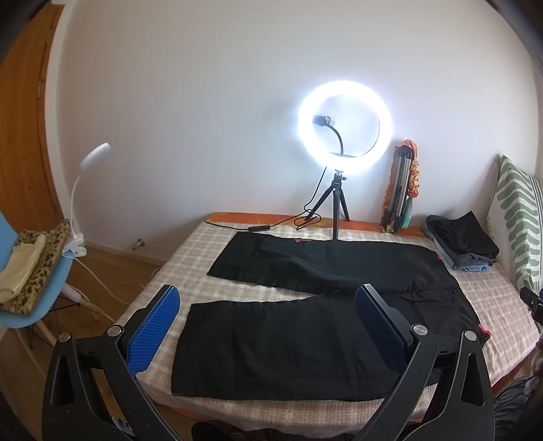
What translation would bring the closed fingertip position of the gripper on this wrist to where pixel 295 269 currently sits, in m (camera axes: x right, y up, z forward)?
(0.063, -0.063, 0.328)

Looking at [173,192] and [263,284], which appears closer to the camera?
[263,284]

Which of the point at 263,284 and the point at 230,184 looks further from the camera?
the point at 230,184

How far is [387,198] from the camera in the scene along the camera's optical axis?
0.626 meters

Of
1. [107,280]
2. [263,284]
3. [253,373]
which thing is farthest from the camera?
[107,280]

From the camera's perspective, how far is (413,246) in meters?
0.524

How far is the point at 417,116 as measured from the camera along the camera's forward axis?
47.0 centimetres

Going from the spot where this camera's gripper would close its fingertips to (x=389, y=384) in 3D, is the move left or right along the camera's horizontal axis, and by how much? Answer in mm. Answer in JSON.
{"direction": "right", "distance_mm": 190}

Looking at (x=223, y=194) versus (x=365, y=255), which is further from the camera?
(x=223, y=194)

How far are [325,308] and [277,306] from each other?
9.3 centimetres

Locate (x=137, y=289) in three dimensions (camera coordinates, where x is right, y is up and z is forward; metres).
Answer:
(-0.615, -0.302, 0.824)

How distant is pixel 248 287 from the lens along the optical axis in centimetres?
43.2

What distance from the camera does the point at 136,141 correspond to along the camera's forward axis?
0.688 metres

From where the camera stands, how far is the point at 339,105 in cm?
52.2

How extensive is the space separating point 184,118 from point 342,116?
20.69 inches

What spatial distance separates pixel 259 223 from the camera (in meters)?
0.693

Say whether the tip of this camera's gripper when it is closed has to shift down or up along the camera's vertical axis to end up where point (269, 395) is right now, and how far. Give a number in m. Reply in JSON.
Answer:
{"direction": "down", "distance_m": 0.204}

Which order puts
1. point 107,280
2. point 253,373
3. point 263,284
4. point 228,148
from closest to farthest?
point 253,373
point 263,284
point 228,148
point 107,280

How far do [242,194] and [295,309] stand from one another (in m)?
0.474

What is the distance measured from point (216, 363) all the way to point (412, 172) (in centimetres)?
70.0

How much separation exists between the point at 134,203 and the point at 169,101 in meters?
0.499

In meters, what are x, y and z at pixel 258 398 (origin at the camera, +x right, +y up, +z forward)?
(-0.013, -0.241, 0.219)

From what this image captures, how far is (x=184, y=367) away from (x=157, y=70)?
0.892m

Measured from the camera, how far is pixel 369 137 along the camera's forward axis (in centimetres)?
54.8

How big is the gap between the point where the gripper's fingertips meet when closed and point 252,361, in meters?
0.230

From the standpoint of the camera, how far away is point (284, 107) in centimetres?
56.4

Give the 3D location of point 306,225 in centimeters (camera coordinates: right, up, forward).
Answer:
(12.5, 0.2, 65.9)
